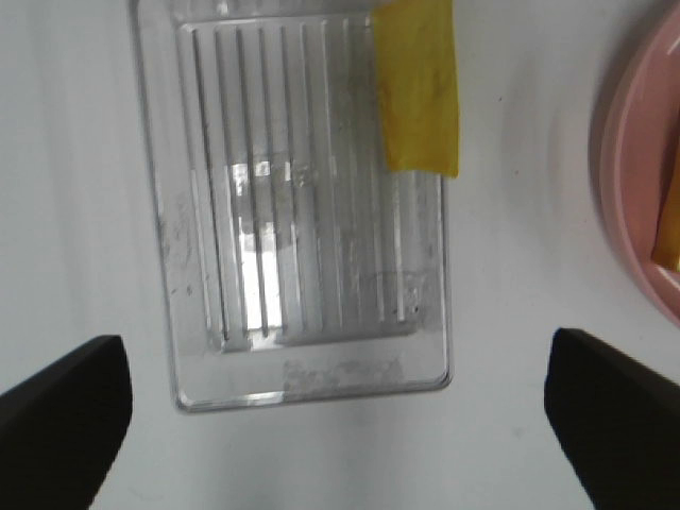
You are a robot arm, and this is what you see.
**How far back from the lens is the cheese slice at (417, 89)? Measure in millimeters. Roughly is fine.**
around 247 mm

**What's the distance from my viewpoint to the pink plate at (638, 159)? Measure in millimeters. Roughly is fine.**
around 282 mm

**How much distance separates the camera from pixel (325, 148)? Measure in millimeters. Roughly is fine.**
around 282 mm

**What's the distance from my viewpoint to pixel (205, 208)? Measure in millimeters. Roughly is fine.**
around 284 mm

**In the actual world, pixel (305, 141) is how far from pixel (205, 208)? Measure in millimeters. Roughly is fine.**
around 65 mm

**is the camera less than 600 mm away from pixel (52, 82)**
yes

